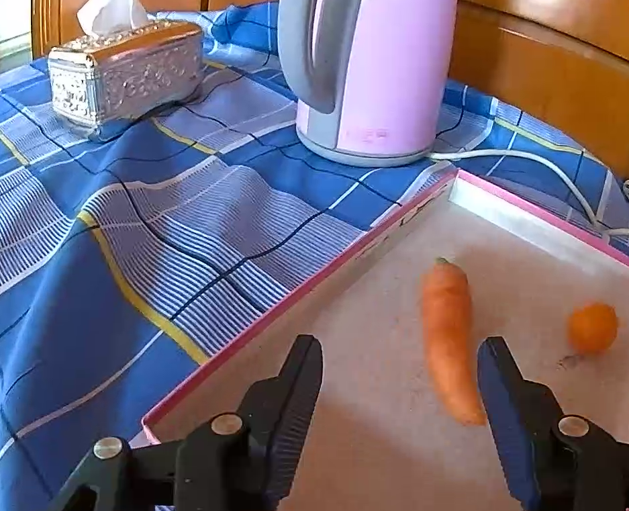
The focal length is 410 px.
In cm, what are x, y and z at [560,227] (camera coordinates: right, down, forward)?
(19.2, -2.1, 28.4)

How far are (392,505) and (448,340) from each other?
84 mm

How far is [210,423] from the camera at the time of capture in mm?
84

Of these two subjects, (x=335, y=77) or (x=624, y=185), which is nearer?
(x=335, y=77)

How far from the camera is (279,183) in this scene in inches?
13.31

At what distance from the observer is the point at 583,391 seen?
7.66 inches

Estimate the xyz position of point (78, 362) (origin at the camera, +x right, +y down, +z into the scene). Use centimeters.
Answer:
(-12.3, 5.4, 18.1)

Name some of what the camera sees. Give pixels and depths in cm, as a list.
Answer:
- silver tissue box (127,78): 37.5 cm
- shallow white tray (268,323): 18.5 cm
- pink kettle (375,38): 29.7 cm
- carrot (447,340): 19.1 cm

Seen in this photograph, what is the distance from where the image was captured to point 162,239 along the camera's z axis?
10.75 inches

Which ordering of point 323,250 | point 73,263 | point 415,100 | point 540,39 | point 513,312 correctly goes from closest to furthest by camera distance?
point 73,263, point 513,312, point 323,250, point 415,100, point 540,39

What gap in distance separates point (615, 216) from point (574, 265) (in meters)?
0.146

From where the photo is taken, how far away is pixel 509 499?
0.148 m

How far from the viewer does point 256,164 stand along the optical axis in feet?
1.176

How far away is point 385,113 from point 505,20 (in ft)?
0.818

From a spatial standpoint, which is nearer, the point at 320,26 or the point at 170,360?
the point at 170,360

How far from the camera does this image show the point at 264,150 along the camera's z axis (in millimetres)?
380

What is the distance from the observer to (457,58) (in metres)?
0.471

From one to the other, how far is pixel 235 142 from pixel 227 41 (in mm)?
365
